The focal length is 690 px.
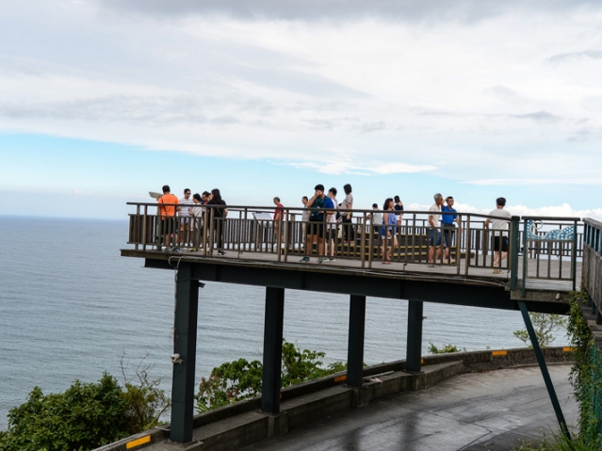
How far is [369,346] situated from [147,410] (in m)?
49.8

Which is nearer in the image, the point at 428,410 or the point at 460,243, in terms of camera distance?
the point at 460,243

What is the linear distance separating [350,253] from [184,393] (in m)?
5.11

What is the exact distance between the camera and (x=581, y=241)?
556 inches

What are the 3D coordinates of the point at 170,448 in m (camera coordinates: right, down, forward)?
(-3.00, 5.12, 15.74)

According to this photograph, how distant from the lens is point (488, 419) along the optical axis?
19837 millimetres

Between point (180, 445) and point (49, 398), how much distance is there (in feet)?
27.9

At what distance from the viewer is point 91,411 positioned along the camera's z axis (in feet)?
70.0

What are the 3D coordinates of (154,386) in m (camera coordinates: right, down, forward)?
(-11.55, 12.75, 54.32)

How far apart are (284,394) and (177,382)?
4285 mm

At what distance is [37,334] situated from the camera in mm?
74183

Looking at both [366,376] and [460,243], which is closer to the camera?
[460,243]

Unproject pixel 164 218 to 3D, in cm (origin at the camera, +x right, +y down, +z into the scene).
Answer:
(-340, -16, 1709)

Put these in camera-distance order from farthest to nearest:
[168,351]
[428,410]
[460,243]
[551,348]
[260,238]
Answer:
[168,351] > [551,348] > [428,410] > [260,238] > [460,243]

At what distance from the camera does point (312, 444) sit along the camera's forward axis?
17.2m

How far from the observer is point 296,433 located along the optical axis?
18.2 meters

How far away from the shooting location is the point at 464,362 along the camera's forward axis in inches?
1040

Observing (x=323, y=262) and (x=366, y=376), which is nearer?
(x=323, y=262)

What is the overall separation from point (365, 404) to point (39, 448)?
10.1 metres

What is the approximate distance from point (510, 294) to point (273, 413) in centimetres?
799

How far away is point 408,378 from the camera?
23.2 m

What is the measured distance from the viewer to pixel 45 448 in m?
20.0

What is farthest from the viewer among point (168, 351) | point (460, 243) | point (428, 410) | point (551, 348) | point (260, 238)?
point (168, 351)
